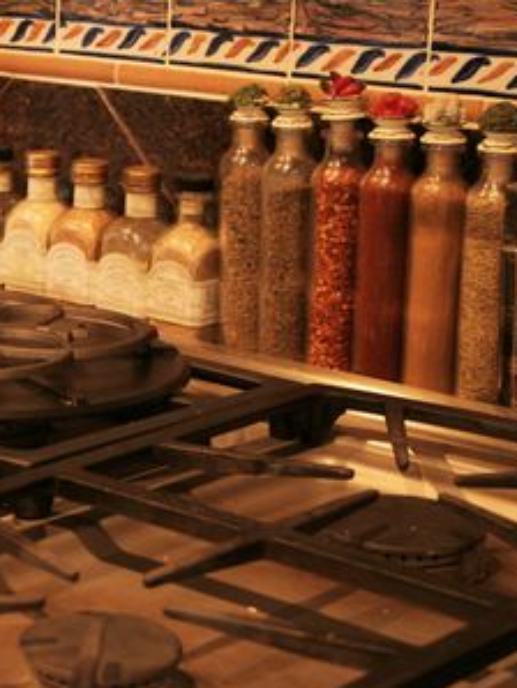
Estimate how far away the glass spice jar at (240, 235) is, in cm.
179.2
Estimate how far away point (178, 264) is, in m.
1.82
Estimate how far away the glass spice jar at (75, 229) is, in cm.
187.9
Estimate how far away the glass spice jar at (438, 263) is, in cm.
169.0
